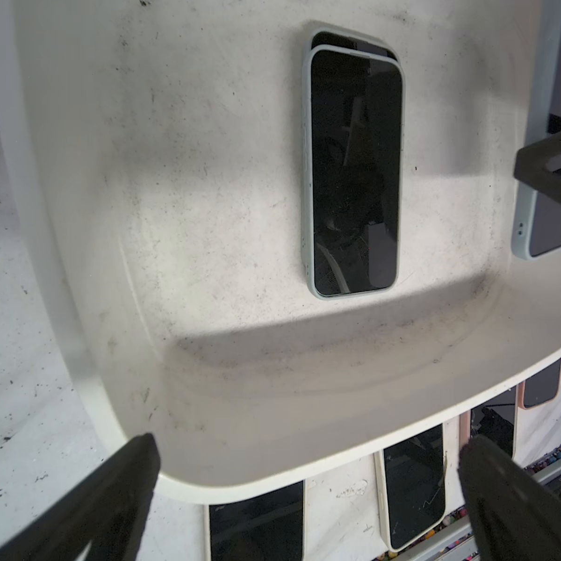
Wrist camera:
(1) What two moves in the plane at right angles to the fingers would put the TCP in line with the phone seen at column 256, row 528?
[1] left: 43 millimetres / down: 178 millimetres
[2] right: 43 millimetres / up: 178 millimetres
[3] left: 43 millimetres / up: 178 millimetres
[4] right: 43 millimetres / down: 178 millimetres
Solution: [1] left: 43 millimetres / down: 178 millimetres
